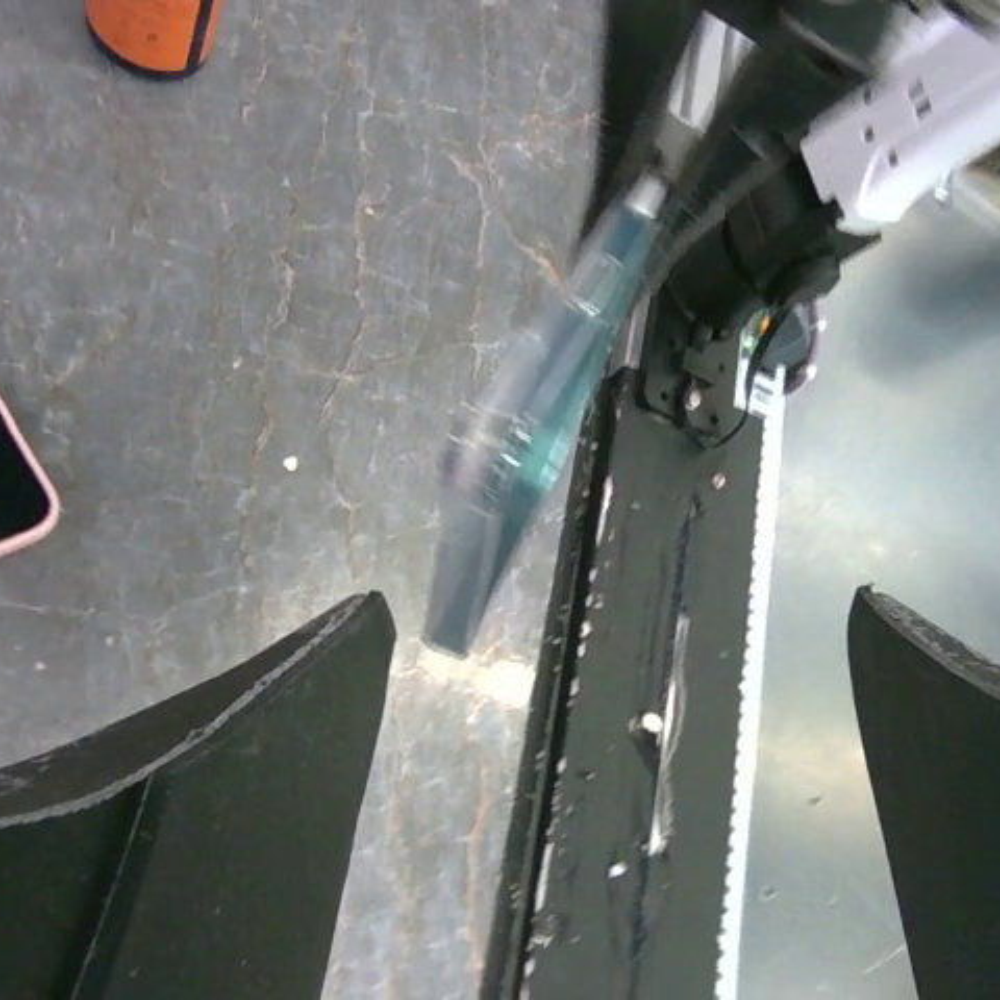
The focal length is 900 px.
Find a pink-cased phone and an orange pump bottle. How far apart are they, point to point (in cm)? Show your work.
Pink-cased phone: pixel (36, 532), depth ≈ 36.3 cm
Orange pump bottle: pixel (153, 42), depth ≈ 43.0 cm
Gap across the image ≈ 23.4 cm
Depth gap = 43.0 - 36.3 = 6.7 cm
Straight-line distance = sqrt(gap across the image^2 + depth gap^2) = sqrt(23.4^2 + 6.7^2) = 24.3 cm
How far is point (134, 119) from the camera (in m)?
0.44
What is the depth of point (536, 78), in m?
0.60
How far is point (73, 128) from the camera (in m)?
0.43
